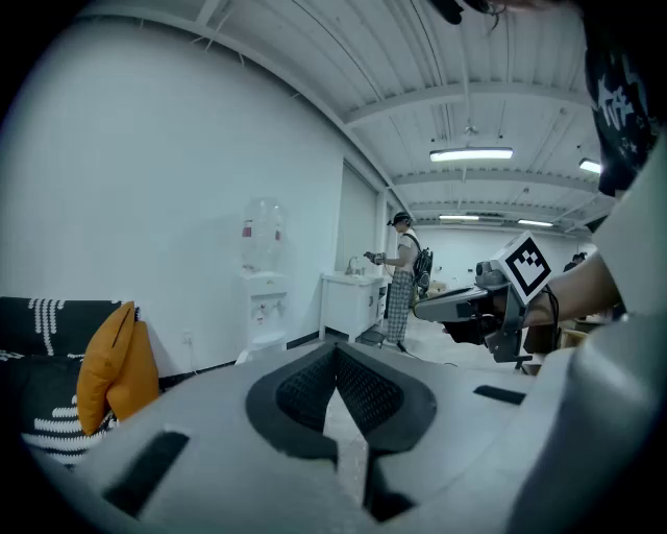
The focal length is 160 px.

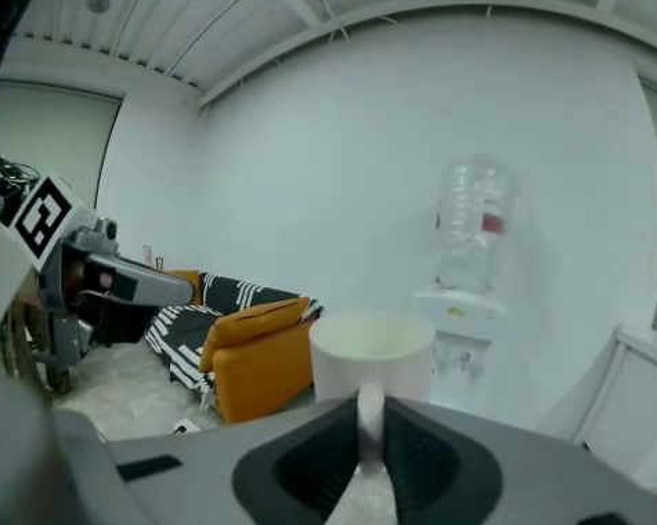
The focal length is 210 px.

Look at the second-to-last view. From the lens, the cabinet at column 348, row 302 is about 5.3 feet away.
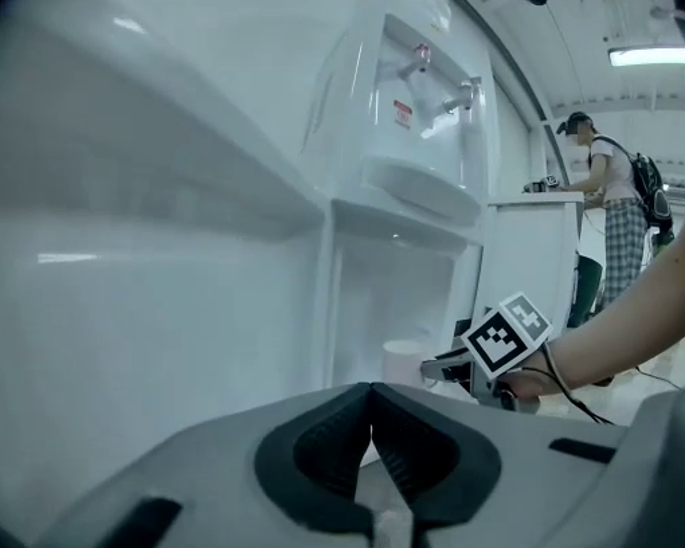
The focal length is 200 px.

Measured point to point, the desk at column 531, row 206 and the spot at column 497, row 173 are 1.4 feet apart.
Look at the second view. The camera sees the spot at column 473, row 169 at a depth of 1.9 feet.
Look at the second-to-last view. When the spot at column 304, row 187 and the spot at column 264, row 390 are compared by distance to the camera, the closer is the spot at column 264, row 390.
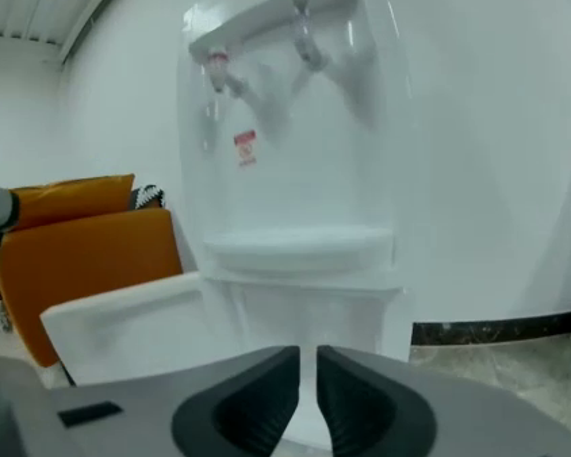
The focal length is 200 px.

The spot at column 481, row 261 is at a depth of 1.3 feet.
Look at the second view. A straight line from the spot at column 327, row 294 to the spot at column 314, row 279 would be 0.4 feet long.
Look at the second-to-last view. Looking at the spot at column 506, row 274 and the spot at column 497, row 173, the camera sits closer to the spot at column 506, row 274.
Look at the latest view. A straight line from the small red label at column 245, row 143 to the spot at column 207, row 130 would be 0.2 feet long.
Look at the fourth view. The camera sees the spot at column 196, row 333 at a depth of 1.0 feet.
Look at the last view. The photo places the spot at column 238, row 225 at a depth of 0.9 feet.
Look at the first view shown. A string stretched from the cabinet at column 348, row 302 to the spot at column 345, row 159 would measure 7.1 feet.
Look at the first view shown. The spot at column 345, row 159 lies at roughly 7.2 feet from the camera.
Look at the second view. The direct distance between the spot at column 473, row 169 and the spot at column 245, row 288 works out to 5.4 feet.
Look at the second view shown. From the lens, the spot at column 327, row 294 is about 4.1 feet away.
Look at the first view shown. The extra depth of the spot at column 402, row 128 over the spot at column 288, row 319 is 2.3 feet.
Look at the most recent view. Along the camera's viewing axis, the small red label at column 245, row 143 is 0.8 feet out.
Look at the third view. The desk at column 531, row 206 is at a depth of 2.4 feet.
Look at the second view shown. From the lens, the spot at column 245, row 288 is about 5.4 feet away.
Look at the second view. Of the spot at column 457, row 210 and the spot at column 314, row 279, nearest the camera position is the spot at column 457, row 210.
